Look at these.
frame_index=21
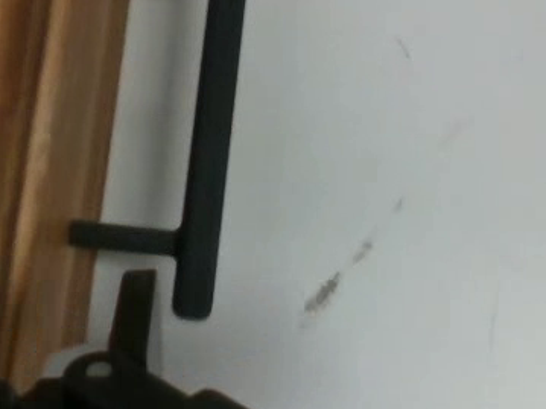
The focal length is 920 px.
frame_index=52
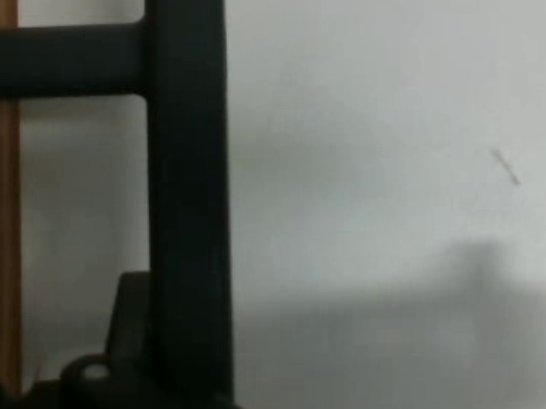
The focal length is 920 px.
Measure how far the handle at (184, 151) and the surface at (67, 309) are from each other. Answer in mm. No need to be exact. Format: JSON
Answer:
{"value_mm": 84}
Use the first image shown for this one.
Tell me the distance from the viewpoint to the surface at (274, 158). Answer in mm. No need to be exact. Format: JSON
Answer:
{"value_mm": 388}
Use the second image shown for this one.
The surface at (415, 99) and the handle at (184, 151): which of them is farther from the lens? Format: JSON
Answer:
{"value": "surface at (415, 99)"}
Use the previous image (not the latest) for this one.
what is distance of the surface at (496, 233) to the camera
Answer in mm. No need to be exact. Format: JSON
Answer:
{"value_mm": 382}
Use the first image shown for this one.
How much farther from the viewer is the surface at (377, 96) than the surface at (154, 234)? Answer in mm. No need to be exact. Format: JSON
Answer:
{"value_mm": 73}
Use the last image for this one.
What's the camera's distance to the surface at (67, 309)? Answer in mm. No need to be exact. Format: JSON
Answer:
{"value_mm": 215}
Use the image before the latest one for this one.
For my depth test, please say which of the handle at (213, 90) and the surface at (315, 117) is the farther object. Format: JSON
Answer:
{"value": "surface at (315, 117)"}
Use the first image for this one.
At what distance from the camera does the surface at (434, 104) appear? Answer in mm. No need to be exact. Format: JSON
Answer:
{"value_mm": 393}
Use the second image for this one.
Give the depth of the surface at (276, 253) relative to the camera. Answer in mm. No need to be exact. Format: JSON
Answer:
{"value_mm": 210}
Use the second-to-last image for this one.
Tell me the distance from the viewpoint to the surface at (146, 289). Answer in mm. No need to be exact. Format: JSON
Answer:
{"value_mm": 166}
